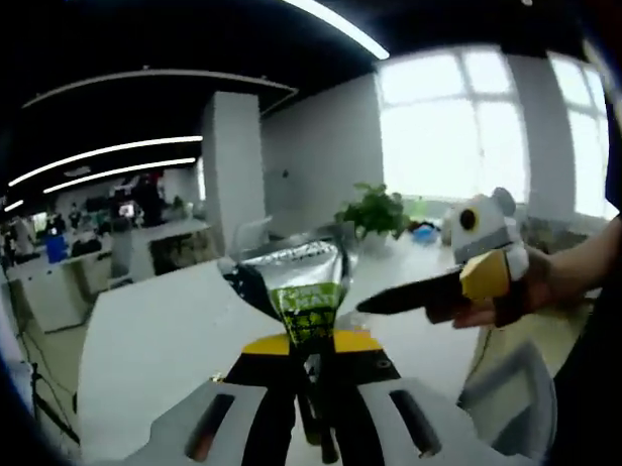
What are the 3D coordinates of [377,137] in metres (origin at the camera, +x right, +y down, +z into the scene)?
(0.822, -1.185, 2.398)

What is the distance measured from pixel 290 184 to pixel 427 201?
2211mm

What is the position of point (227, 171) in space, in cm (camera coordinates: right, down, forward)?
(-115.7, -84.7, 274.5)

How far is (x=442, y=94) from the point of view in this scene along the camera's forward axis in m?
1.694

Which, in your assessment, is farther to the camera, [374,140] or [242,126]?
[242,126]

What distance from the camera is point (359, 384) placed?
2.41 inches

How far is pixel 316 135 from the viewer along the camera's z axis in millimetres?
2986

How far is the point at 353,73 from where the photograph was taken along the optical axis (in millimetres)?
2333

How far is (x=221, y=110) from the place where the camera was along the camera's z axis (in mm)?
2487

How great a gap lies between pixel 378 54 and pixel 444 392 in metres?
2.762

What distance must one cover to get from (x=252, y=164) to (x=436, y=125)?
2.537m

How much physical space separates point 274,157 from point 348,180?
1596 millimetres

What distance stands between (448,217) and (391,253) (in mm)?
413

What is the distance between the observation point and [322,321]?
0.102m

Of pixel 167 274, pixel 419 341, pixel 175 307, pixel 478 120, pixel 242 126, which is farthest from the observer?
pixel 242 126

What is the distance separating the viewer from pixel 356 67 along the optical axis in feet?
7.447

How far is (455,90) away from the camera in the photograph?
1.566 meters

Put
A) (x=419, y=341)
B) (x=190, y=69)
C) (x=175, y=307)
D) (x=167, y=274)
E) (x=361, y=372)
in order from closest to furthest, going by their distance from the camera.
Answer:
(x=361, y=372), (x=419, y=341), (x=175, y=307), (x=167, y=274), (x=190, y=69)

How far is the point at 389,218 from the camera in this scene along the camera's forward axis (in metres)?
0.976

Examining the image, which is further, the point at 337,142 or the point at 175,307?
the point at 337,142

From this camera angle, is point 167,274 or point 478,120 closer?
point 167,274

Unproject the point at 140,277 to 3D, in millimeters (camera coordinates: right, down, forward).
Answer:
(-1712, 454, 1626)

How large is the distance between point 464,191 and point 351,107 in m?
1.791
